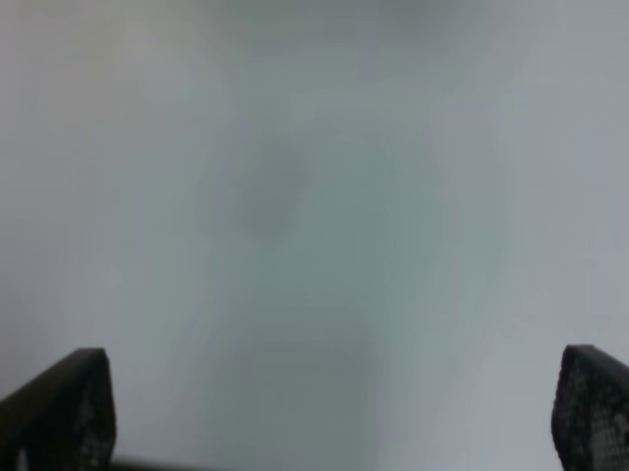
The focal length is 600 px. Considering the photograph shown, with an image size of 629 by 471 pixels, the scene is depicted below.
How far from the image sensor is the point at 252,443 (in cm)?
30.7

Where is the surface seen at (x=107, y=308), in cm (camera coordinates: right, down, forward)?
(-10.6, 3.7, 30.7)

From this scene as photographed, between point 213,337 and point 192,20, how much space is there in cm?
16.5

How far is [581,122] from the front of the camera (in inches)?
12.71

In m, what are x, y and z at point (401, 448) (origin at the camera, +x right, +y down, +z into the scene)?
(0.044, 0.109, 0.310)

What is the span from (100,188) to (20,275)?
59mm

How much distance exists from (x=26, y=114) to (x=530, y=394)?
29.7cm

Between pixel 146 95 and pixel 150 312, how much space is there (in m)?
0.113

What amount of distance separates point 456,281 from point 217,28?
0.596ft

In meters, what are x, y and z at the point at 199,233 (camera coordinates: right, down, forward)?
(-0.062, -0.002, 0.313)

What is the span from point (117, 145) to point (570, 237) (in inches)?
9.54

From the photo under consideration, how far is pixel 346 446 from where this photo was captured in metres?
0.309

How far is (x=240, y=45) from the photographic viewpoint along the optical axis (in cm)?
31.5

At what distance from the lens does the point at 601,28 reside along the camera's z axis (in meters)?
0.322

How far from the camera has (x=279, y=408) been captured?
1.011ft

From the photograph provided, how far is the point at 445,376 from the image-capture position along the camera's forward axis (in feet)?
1.024

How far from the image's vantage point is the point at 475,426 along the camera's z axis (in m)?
0.312

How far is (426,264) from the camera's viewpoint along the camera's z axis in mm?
315
